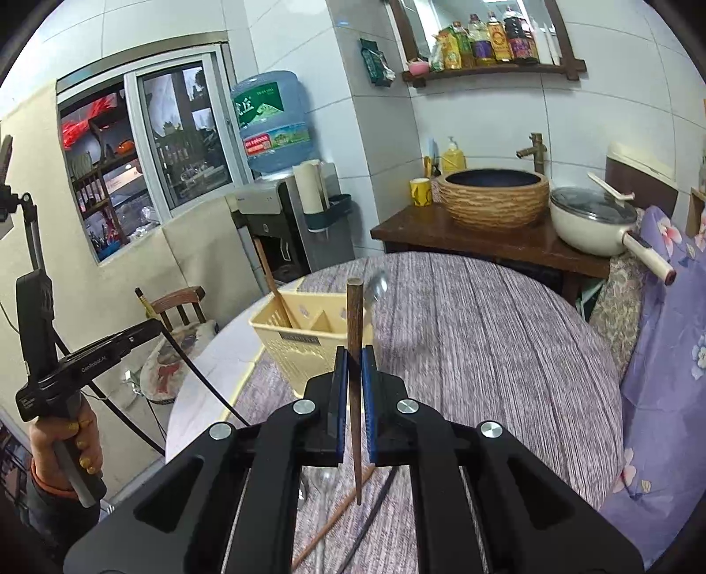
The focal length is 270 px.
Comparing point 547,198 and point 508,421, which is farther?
point 547,198

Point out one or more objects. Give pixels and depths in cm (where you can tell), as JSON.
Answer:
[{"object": "brown wooden chopstick", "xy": [354, 318]}, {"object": "round table", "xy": [486, 336], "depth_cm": 41.1}]

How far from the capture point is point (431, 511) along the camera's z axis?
0.123 feet

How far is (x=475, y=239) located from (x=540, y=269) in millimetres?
212

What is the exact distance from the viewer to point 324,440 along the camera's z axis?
2.52 inches

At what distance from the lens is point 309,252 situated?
0.979 meters

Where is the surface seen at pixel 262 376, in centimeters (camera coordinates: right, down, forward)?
(-16.1, 16.2, 44.3)

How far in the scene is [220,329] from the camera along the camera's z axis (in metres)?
1.090

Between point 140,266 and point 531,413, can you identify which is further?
point 140,266

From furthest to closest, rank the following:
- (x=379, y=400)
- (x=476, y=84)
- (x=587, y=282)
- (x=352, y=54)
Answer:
(x=476, y=84)
(x=352, y=54)
(x=587, y=282)
(x=379, y=400)

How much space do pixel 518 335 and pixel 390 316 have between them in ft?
0.792

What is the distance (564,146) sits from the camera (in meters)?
0.686

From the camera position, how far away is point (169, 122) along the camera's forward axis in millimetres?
781

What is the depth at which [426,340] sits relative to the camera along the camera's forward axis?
0.439 m

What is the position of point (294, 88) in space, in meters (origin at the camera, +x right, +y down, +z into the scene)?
(-0.215, -0.714, 0.779)

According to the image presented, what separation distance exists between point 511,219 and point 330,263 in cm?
68.7

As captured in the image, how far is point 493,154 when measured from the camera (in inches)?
35.67

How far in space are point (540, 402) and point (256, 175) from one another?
1.252 meters
